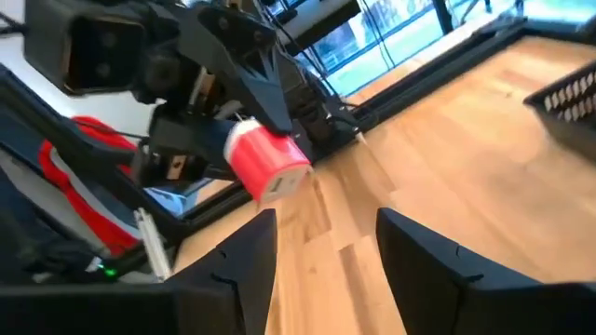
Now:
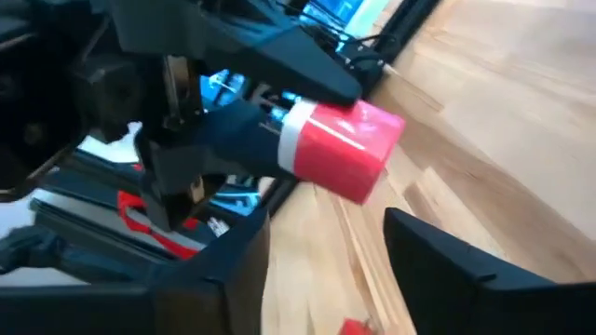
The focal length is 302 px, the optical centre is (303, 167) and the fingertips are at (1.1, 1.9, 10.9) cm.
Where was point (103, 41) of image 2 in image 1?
[172, 44]
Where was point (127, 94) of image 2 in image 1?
[166, 77]
